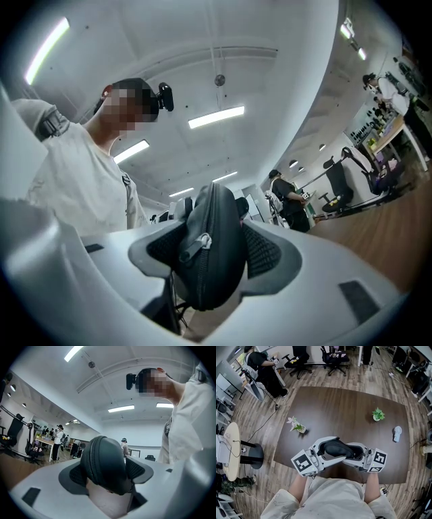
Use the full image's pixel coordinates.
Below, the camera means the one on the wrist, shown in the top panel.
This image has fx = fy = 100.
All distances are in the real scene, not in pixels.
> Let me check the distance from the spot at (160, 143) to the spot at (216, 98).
About 7.1 ft
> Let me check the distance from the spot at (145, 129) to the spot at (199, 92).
About 5.9 ft
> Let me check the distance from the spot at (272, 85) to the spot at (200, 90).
About 6.2 ft
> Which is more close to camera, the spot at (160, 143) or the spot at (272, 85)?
The spot at (272, 85)
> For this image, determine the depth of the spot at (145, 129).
About 8.1 ft
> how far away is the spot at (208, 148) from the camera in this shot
About 12.6 ft
